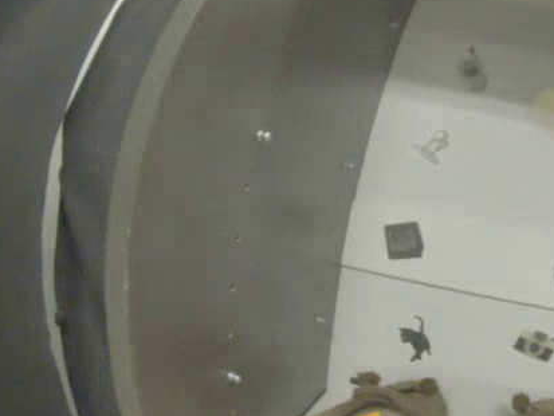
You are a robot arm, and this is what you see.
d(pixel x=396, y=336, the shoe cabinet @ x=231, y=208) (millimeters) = 244
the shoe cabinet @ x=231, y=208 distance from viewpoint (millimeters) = 251
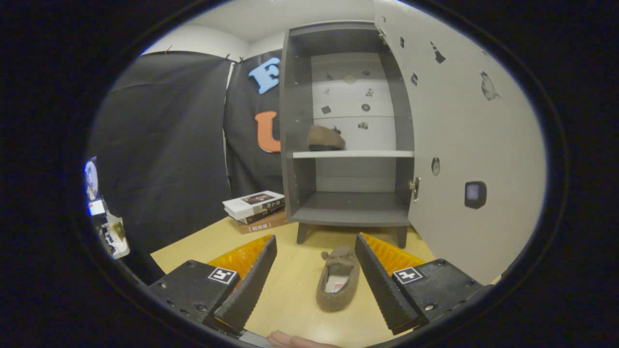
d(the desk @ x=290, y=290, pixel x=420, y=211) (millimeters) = 378
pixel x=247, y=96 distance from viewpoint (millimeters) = 915
